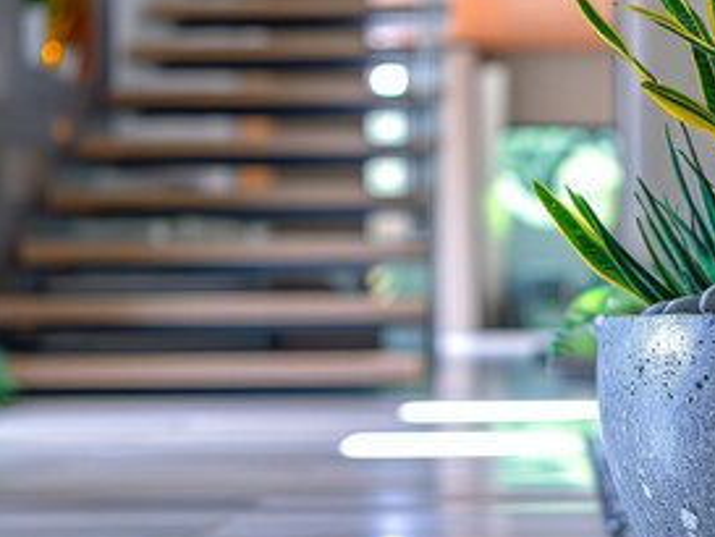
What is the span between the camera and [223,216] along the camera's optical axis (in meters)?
5.79

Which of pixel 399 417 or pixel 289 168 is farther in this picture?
pixel 289 168

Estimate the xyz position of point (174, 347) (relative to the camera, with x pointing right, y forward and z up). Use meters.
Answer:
(-0.53, 5.30, -0.23)

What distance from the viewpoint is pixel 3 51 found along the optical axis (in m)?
5.23

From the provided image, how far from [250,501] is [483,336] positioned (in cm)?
891

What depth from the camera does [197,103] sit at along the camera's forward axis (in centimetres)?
628

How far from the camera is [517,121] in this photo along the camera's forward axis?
12.3 meters

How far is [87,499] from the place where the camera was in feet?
8.33

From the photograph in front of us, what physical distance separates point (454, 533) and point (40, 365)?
3100mm

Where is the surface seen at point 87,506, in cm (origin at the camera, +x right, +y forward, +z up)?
(-36, 244, -32)

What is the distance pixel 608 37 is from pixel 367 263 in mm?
4123

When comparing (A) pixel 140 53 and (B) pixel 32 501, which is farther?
(A) pixel 140 53

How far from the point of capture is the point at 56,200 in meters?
5.69

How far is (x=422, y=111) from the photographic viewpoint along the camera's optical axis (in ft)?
18.0

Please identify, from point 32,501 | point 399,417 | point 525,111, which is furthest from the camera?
point 525,111

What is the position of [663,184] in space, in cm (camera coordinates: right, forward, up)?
(60, 349, 16)

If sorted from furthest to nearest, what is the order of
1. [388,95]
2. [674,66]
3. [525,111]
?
[525,111]
[388,95]
[674,66]

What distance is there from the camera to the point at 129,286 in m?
5.44

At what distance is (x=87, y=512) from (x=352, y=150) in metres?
3.57

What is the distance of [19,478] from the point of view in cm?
285

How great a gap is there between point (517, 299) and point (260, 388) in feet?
25.0

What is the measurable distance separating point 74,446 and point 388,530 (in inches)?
56.8

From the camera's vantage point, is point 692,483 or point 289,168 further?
point 289,168
